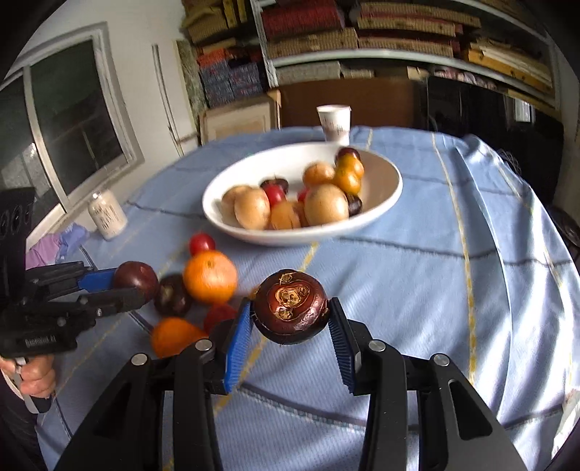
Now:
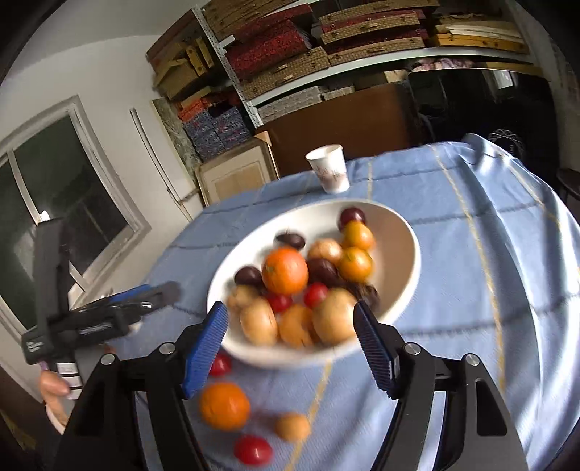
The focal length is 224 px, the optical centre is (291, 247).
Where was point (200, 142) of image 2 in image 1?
[211, 89]
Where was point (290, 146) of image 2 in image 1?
[298, 110]
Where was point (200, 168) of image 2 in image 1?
[205, 113]
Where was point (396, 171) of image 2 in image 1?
[393, 142]
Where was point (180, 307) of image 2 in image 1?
[169, 211]
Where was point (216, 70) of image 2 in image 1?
[246, 26]
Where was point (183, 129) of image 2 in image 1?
[198, 73]
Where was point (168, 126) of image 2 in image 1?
[184, 68]
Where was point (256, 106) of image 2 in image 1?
[275, 67]
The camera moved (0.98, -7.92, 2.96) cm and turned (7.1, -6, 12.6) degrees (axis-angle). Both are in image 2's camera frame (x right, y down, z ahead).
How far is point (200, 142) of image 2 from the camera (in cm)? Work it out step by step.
Same point in image 1: (211, 89)
Lens distortion: too large to triangulate
Estimated depth ≈ 150.1 cm
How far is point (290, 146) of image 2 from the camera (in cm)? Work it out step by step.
Same point in image 1: (298, 110)
Lens distortion: too large to triangulate
Estimated depth ≈ 123.8 cm
